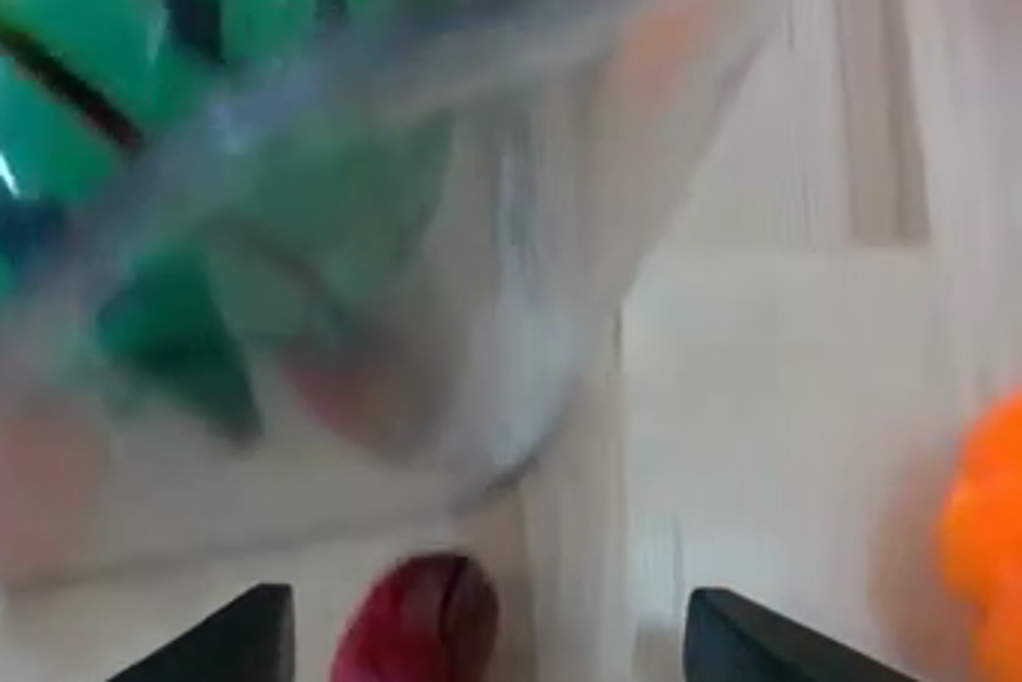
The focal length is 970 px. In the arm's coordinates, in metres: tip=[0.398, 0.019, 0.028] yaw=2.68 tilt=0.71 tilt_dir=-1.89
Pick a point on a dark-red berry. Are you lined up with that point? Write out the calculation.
Dark-red berry: pixel (421, 644)
Spot straight below the gripper: (497, 646)
Offset right in the picture ≈ -0.009 m
Offset up in the picture ≈ 0.000 m
Picture right, in the arm's axes = (cos(yaw), sin(yaw)) = (cos(2.68), sin(2.68)) = (-0.895, 0.445)
Picture up, in the arm's axes = (-sin(yaw), cos(yaw)) = (-0.445, -0.895)
Move = offset right × picture right + offset up × picture up = -0.009 × (-0.895, 0.445) + 0.000 × (-0.445, -0.895) = (0.008, -0.004) m
New position = tip + move = (0.398, 0.019) + (0.008, -0.004) = (0.406, 0.015) m
Distance to move = √(0.008² + (-0.004)²) = 0.009 m
Lined up (within 0.02 m)? 0.009 < 0.02, so yes
